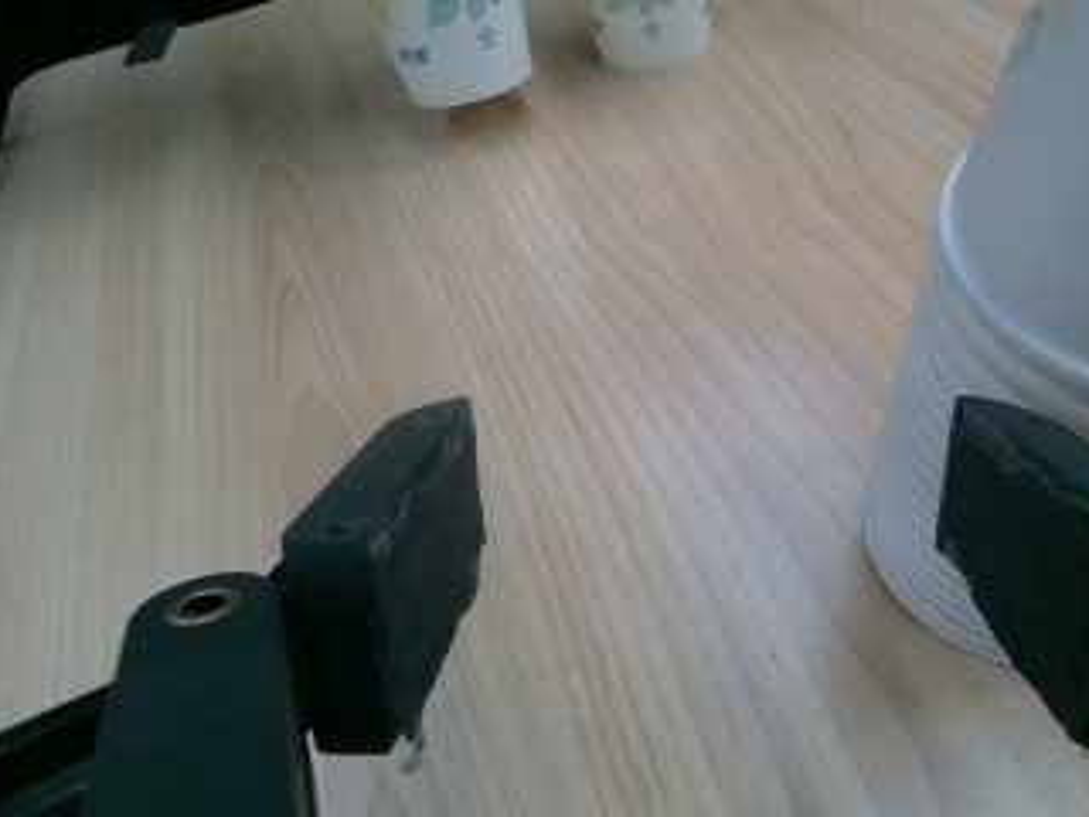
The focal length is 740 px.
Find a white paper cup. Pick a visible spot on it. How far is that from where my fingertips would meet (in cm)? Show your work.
Where the fingertips would meet: pixel (710, 451), depth ≈ 11.2 cm
White paper cup: pixel (454, 42), depth ≈ 28.5 cm
Ahead = object depth - fingertip depth = 28.5 - 11.2 = 17.3 cm
Right of the fingertips ≈ -8.5 cm
Down from the fingertips ≈ -14.8 cm
Total distance = √(ahead² + right² + down²) = √(17.3² + (-8.5)² + (-14.8)²) = 24.3 cm
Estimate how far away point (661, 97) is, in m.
0.325
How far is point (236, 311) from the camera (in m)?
0.270
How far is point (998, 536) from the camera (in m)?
0.086
